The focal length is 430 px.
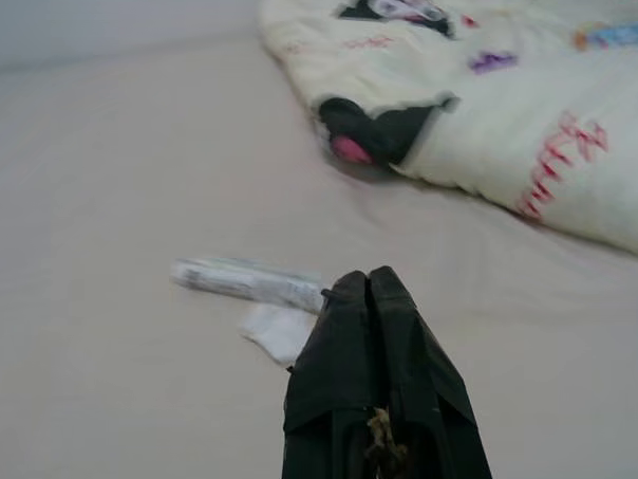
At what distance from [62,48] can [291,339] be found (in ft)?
2.700

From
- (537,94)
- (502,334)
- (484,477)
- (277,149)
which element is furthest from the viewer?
(277,149)

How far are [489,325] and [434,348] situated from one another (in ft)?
0.855

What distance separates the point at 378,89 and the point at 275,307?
0.266 metres

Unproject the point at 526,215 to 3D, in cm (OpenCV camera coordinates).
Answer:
(18.0, -2.1, 36.9)

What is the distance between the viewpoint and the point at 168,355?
32.0cm

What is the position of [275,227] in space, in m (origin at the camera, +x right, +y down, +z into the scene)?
(-0.041, -0.011, 0.404)

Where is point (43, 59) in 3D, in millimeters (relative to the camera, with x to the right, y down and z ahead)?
(-536, -350, 830)

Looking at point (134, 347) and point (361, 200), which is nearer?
point (134, 347)

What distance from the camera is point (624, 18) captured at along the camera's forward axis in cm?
58.9

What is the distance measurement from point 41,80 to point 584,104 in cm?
86.1

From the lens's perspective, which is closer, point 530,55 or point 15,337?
point 15,337

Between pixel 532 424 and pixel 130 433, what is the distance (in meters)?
0.257

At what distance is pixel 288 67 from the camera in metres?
0.599

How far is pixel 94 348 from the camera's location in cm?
33.3

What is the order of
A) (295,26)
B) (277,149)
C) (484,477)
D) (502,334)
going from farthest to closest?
(295,26) > (277,149) > (502,334) > (484,477)

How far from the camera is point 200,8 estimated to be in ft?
2.616

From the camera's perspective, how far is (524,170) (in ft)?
1.145

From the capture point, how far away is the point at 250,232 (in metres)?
0.404

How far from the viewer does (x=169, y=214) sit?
438 millimetres

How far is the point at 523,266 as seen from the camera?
341mm

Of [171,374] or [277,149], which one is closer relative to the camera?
[171,374]

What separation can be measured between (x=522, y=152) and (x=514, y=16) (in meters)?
0.404
